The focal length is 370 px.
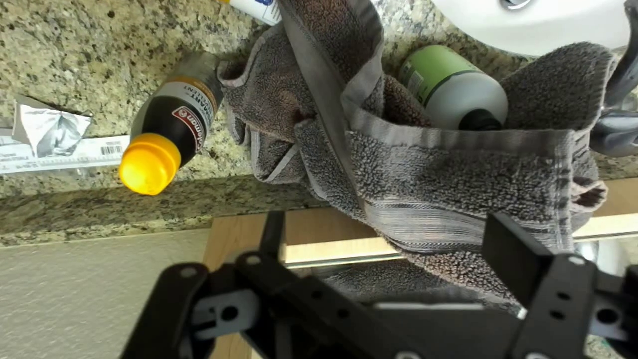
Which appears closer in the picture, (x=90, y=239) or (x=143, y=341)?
(x=143, y=341)

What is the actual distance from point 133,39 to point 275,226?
320mm

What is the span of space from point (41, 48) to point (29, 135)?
9.0 cm

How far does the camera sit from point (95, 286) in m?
0.375

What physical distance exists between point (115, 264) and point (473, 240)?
0.358 metres

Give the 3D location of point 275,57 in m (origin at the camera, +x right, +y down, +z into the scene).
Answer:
(-0.042, -0.122, 0.358)

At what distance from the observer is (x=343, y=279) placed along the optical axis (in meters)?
0.368

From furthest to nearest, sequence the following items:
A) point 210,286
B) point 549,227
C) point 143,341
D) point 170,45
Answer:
point 170,45, point 549,227, point 210,286, point 143,341

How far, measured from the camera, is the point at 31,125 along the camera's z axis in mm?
376

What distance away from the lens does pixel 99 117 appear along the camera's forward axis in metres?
0.406

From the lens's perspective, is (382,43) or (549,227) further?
(382,43)

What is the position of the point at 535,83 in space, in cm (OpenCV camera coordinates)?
(18.0, -8.2, 30.4)

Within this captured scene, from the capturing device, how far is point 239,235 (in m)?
0.377

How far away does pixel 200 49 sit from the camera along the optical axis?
0.372 metres

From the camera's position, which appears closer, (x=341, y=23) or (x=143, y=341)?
(x=143, y=341)

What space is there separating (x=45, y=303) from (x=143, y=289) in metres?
0.094

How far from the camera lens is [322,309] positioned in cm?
8.6

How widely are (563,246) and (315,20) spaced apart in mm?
247

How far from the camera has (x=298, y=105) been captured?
14.22 inches

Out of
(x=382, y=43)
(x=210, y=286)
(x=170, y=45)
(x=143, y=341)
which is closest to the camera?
(x=143, y=341)

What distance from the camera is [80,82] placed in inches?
15.07

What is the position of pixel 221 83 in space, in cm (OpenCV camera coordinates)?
(-9.3, -9.3, 34.9)
